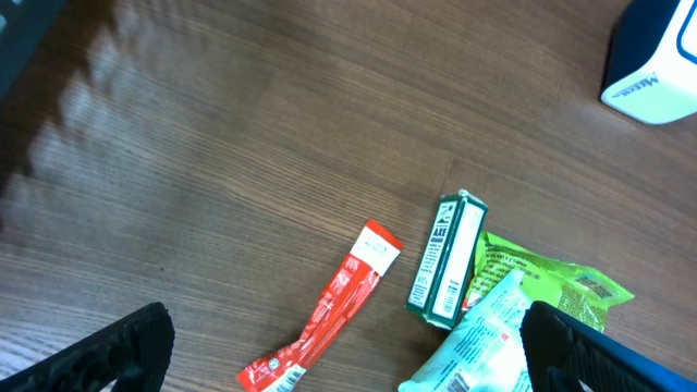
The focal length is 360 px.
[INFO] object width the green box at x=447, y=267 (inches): 1.4
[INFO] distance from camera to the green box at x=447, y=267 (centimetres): 25.2
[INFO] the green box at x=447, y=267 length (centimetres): 9.7
